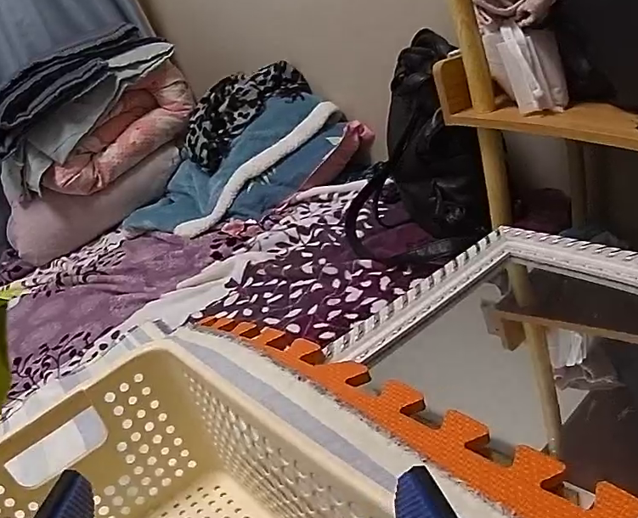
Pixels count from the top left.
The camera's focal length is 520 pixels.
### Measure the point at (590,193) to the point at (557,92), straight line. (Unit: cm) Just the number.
34.9

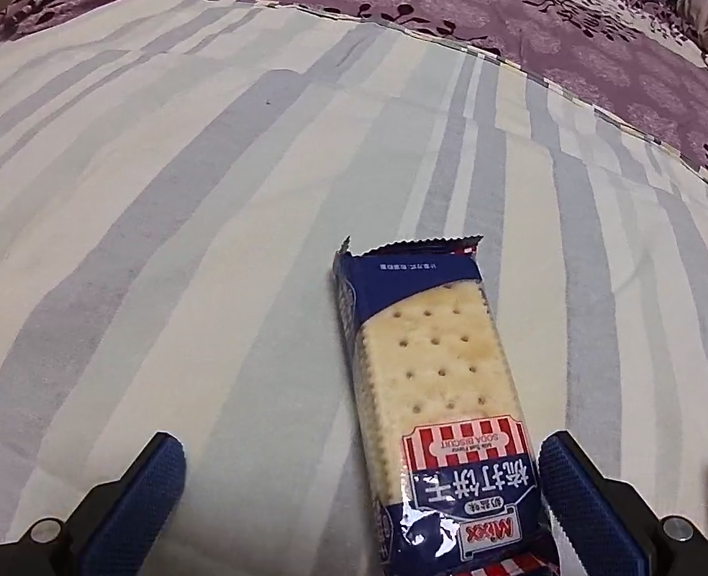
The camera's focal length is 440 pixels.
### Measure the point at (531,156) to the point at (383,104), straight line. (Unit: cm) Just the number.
9.6

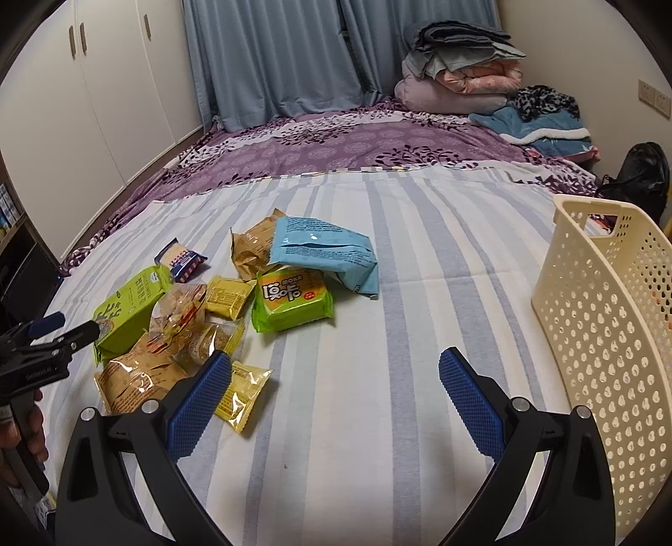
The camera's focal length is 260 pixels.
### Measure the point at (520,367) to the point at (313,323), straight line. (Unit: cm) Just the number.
18.4

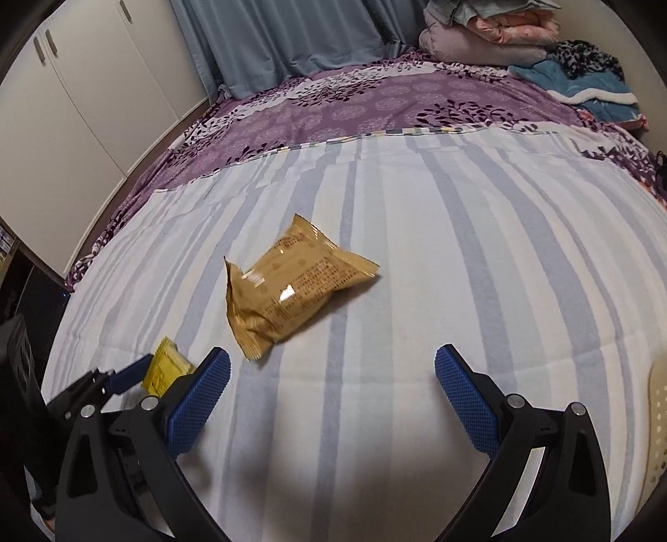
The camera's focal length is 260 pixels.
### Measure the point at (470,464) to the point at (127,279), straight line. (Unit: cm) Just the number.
46.6

